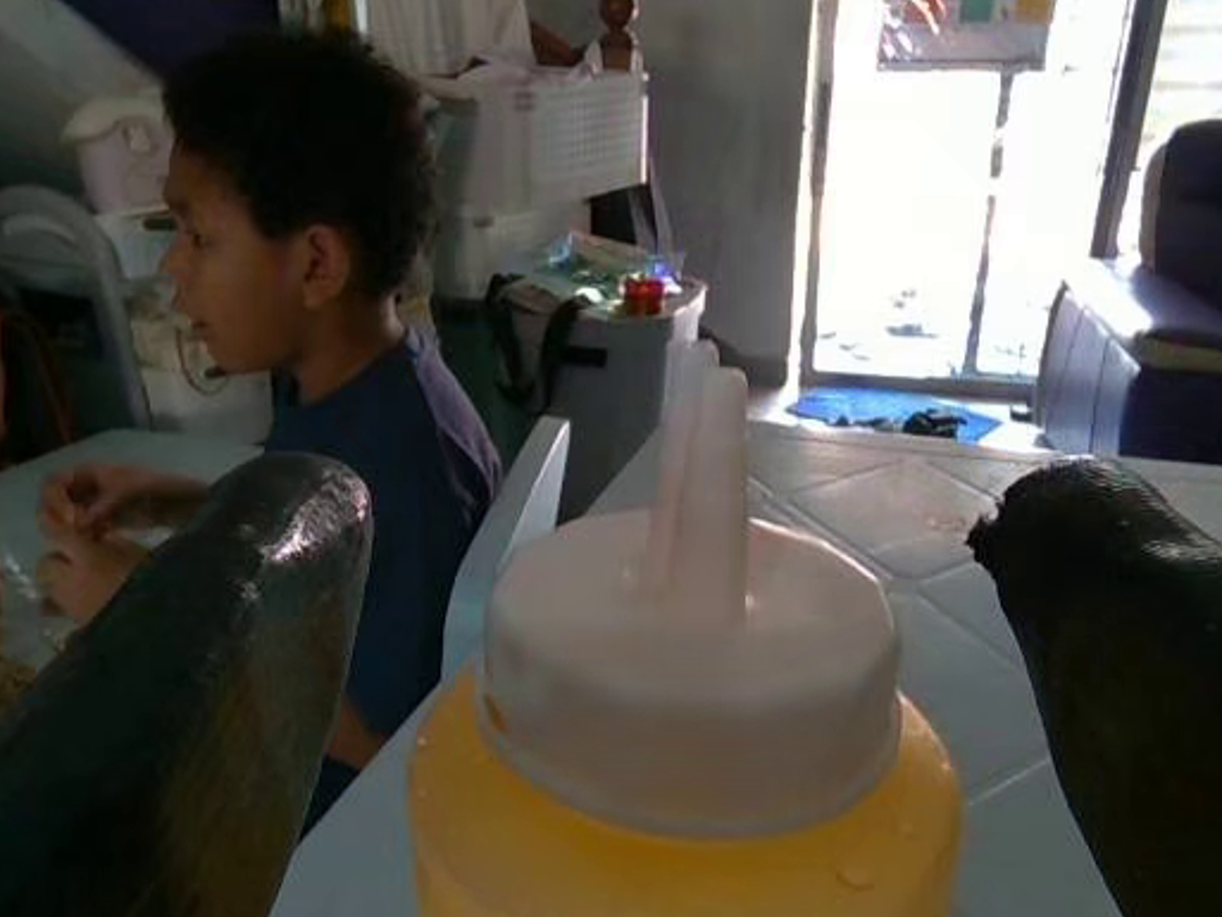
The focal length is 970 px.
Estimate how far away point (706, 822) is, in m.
0.07
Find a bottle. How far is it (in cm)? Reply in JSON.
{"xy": [684, 796], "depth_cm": 7.3}
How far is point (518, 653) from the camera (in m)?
0.08
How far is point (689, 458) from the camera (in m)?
0.07
